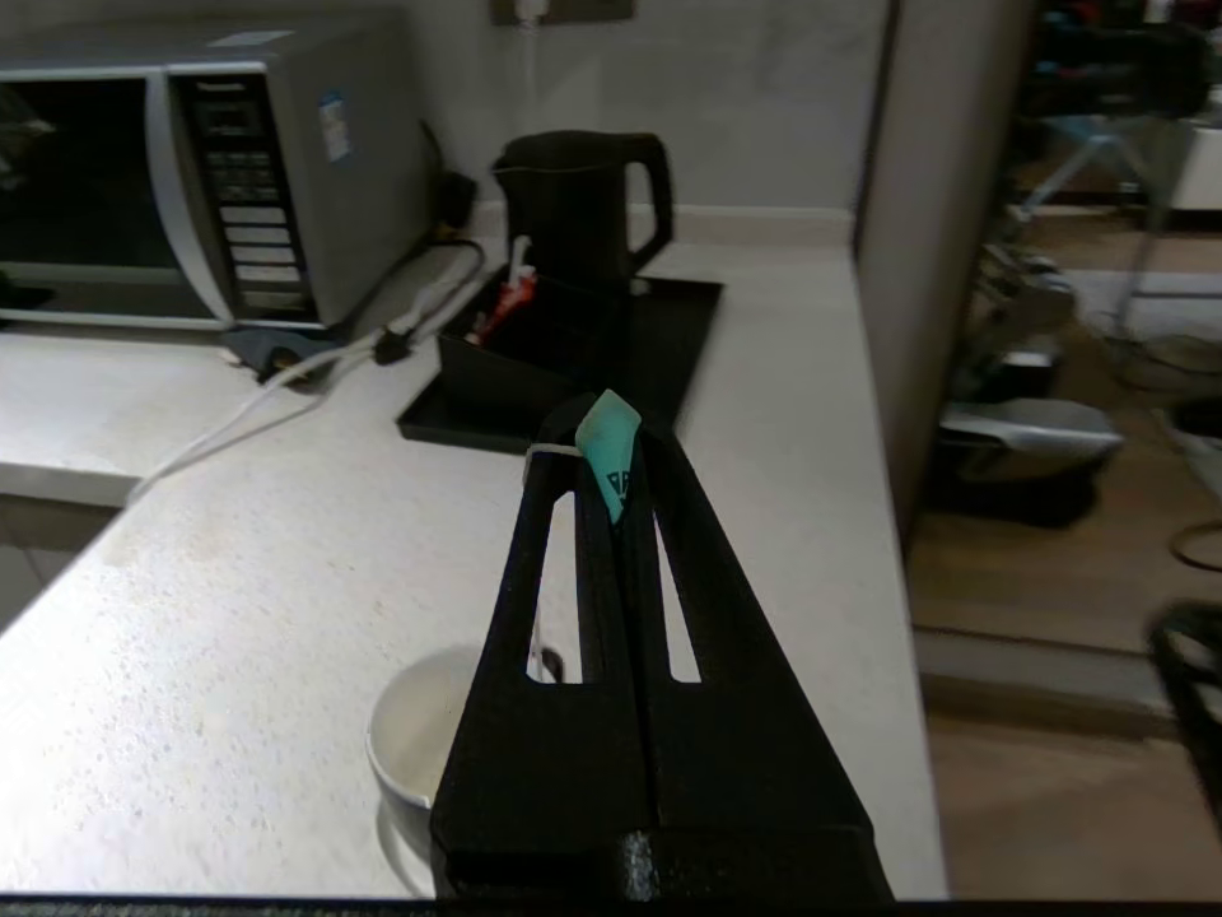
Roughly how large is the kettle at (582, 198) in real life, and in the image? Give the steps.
Physical size: about 14.9 cm
Edge pixels: (582, 131), (582, 288)
Size in the image = 288 - 131 = 157 px
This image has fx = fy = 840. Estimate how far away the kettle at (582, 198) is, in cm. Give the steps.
Distance from the camera = focal length * physical size / size in the image = 840 * 14.9 / 157 = 79.7 cm
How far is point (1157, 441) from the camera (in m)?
2.127
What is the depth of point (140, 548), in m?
0.641
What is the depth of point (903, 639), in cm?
52.8
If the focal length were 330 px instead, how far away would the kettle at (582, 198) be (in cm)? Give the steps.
Distance from the camera = focal length * physical size / size in the image = 330 * 14.9 / 157 = 31.3 cm
